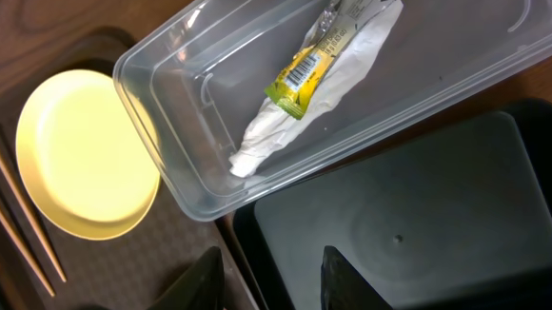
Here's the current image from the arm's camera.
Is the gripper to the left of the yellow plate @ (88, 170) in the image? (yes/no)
No
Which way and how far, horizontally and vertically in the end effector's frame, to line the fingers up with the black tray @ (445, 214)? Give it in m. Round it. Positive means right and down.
(+0.16, +0.09)
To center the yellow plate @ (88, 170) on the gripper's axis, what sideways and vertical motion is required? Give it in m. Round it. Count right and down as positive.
(-0.21, +0.09)
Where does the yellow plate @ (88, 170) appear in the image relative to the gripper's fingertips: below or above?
Above
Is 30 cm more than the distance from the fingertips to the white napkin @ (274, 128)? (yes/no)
Yes
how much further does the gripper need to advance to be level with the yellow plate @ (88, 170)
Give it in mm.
244
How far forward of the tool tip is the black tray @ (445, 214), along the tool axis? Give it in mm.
164
